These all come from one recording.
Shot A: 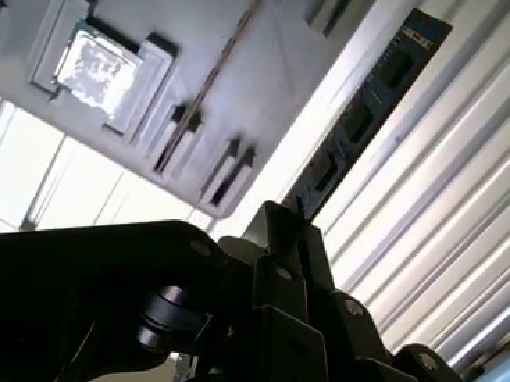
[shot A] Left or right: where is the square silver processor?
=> Left
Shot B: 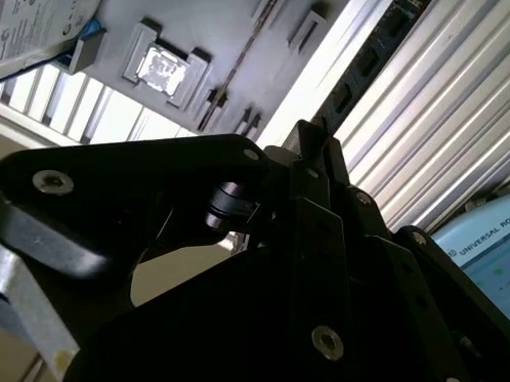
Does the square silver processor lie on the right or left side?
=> Left
